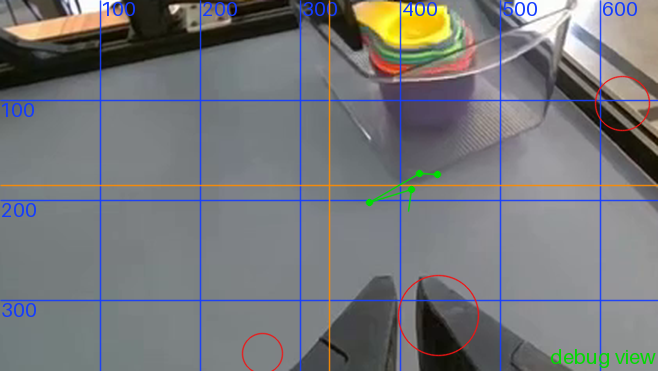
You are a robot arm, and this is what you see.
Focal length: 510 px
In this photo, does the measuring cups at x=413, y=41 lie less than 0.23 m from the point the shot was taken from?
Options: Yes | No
No
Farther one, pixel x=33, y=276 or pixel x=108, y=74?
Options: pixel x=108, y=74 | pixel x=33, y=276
pixel x=108, y=74
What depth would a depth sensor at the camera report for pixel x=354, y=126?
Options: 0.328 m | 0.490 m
0.490 m
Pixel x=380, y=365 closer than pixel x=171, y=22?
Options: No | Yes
Yes
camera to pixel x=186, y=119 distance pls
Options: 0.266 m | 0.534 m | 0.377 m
0.534 m
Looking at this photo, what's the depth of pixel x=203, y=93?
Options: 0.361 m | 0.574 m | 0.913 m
0.574 m
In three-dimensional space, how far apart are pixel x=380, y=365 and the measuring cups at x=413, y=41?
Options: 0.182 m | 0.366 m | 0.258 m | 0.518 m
0.366 m
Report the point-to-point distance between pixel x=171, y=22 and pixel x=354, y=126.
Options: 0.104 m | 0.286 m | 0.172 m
0.286 m
